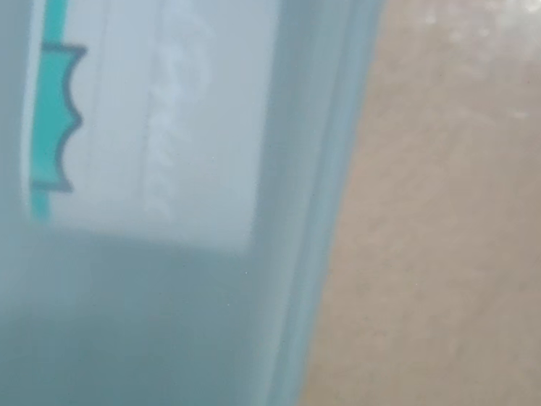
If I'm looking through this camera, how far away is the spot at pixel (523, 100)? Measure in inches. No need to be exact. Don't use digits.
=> Four inches.
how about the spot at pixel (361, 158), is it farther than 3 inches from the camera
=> Yes.
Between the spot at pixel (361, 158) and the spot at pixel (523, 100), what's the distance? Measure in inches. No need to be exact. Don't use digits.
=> One inch.
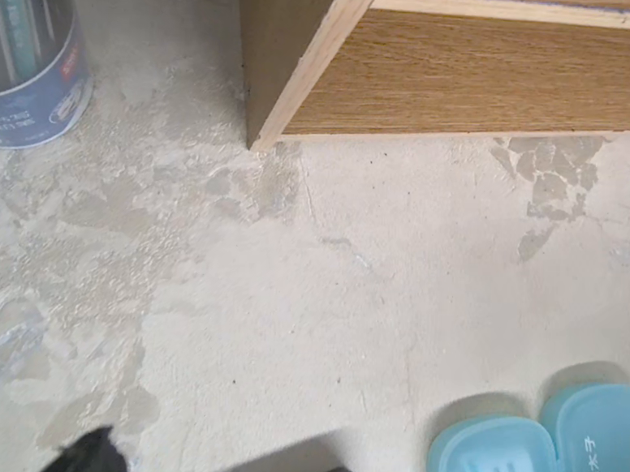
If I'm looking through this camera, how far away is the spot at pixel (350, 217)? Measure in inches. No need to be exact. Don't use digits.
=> Twelve inches.
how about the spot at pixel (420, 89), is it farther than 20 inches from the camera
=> No.
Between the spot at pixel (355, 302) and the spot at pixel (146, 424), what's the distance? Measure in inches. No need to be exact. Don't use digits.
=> Four inches.
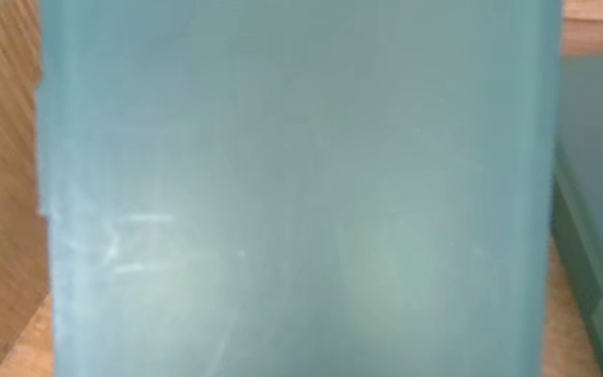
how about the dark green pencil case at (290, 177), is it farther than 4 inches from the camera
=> No.
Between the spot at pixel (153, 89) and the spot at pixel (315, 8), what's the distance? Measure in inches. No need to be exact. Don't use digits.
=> One inch.
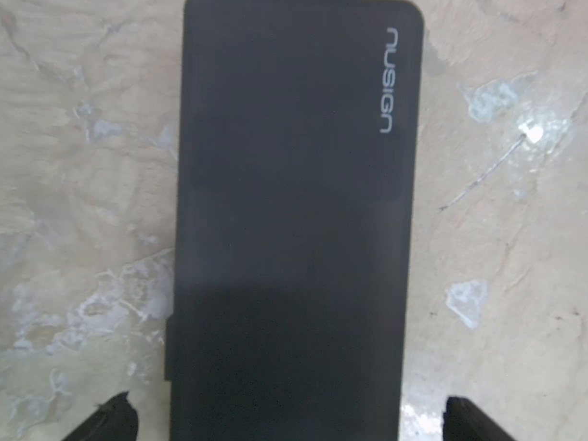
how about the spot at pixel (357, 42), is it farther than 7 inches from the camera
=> No.
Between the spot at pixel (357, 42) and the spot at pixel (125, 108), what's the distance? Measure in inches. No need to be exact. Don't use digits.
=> Three inches.
